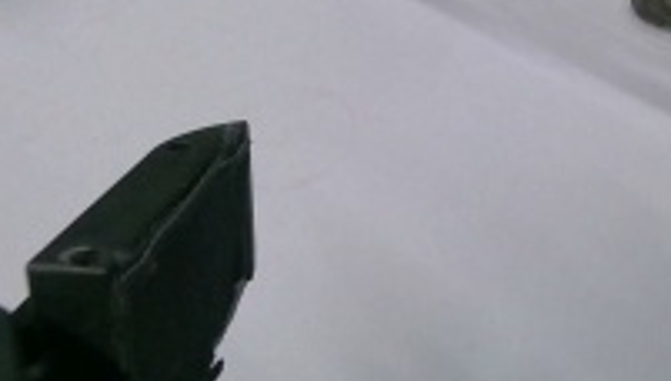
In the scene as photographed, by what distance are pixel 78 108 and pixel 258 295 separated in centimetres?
9.9

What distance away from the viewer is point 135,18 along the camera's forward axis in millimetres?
265

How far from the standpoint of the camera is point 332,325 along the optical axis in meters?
0.172

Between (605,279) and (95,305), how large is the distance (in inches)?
4.97

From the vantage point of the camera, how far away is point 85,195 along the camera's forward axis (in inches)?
8.51

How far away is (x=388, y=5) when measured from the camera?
0.240m

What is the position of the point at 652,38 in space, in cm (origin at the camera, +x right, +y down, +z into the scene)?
(9.6, -4.6, 20.6)

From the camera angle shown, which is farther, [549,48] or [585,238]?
[549,48]

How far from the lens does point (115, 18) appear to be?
0.267m

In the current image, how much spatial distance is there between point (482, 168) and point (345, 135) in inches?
1.62

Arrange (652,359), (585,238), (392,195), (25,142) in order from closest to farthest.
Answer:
(652,359) < (585,238) < (392,195) < (25,142)

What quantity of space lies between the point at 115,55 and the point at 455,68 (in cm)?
11.7

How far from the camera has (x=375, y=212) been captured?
0.189 metres

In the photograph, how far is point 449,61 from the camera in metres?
0.218

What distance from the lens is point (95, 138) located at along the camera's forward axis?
23.0 centimetres

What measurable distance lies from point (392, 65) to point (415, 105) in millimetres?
20

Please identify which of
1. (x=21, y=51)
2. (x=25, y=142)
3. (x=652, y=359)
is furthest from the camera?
(x=21, y=51)

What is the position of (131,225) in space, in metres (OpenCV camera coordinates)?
(-0.019, 0.003, 0.073)

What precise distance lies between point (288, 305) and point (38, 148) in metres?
0.103

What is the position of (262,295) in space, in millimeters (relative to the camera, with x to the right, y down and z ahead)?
(-17, 25, 182)

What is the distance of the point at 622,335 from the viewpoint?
0.154 metres

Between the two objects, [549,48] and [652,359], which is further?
[549,48]

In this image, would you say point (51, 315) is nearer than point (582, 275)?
Yes
